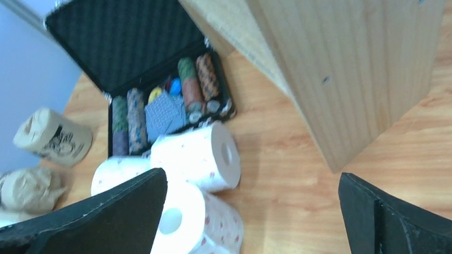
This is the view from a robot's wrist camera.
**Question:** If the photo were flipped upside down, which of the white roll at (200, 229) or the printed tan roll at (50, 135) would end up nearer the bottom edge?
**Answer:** the printed tan roll

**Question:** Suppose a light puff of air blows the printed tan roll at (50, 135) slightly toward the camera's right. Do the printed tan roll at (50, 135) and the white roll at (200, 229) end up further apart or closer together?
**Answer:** closer together

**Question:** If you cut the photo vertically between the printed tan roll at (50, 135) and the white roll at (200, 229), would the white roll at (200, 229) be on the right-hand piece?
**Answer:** yes

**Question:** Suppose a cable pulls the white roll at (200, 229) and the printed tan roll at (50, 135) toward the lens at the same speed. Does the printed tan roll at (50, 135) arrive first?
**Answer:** no

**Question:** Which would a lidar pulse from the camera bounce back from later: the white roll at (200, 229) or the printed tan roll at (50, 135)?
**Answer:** the printed tan roll

